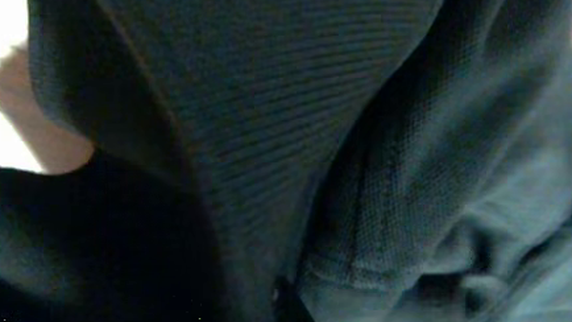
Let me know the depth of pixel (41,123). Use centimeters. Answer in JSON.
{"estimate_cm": 13.8}
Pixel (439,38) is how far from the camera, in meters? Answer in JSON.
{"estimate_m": 0.153}
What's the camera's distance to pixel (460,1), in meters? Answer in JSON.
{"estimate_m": 0.153}
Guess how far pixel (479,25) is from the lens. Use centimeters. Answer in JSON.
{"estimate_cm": 15.5}
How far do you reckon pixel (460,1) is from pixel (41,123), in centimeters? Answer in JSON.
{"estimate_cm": 15.1}
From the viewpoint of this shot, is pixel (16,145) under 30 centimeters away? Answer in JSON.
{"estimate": true}
